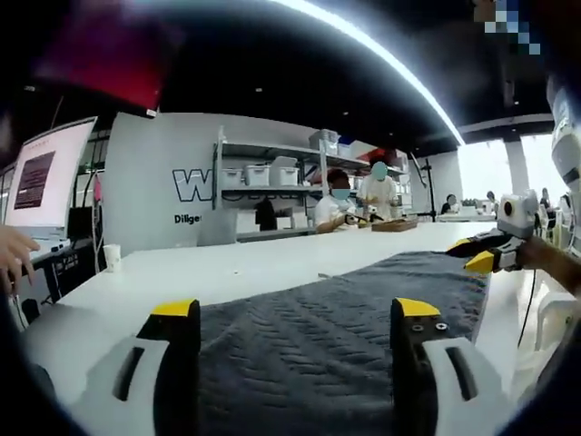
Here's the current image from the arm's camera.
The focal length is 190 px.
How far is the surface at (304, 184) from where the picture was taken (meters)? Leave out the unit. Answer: 2.63
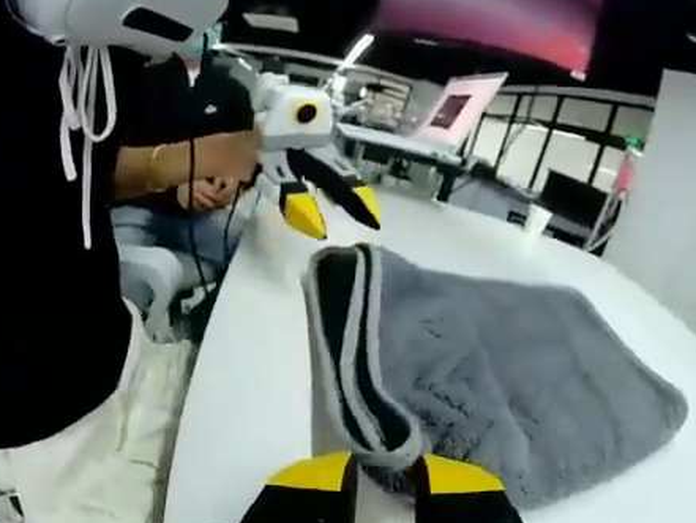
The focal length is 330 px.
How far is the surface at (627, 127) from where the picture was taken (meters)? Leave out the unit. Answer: 2.46
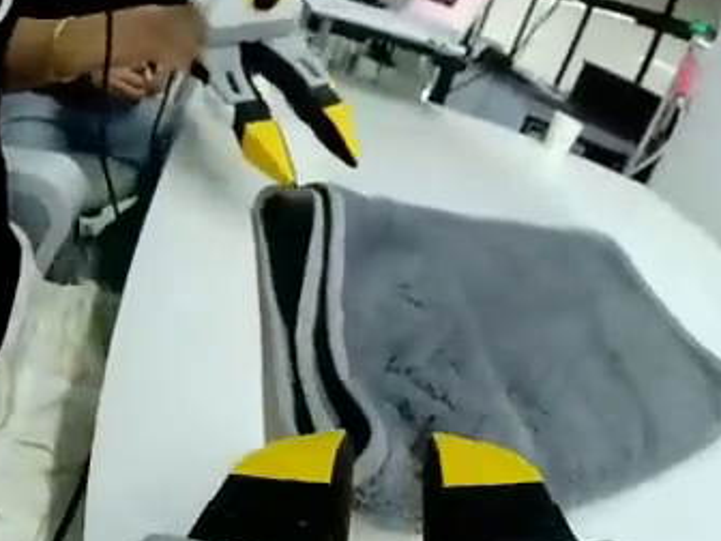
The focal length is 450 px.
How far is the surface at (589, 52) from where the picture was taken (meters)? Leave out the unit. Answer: 3.53
